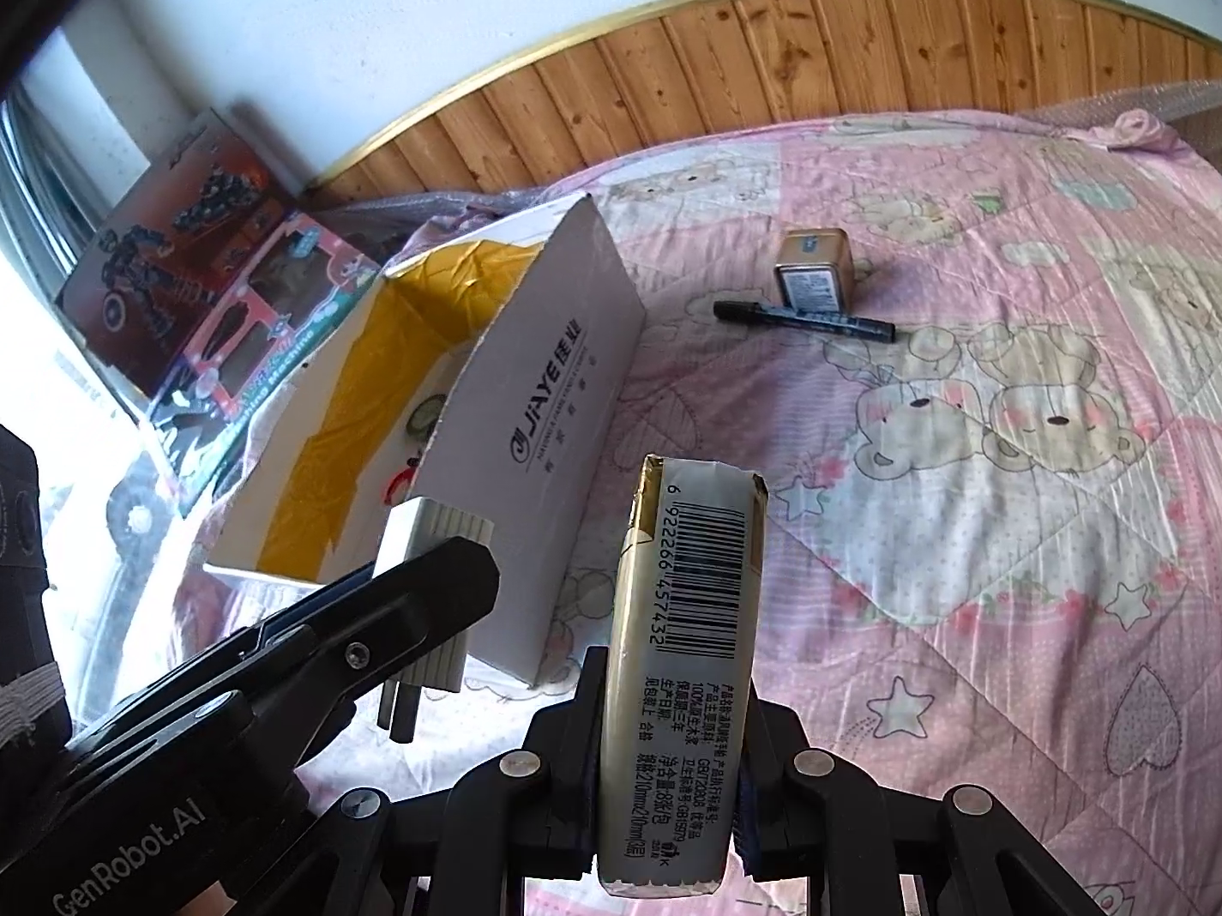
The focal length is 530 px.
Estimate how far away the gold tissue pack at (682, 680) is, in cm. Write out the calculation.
Physical size ≈ 2.4 cm
Edge pixels: (607, 673), (750, 688)
Size in pixels = √((750 − 607)² + (688 − 673)²) = 144 px
Distance = focal length × physical size / size in pixels = 530 × 2.4 / 144 = 8.8 cm
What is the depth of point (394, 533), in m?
0.11
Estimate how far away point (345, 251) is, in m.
0.63
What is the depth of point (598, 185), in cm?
62.0
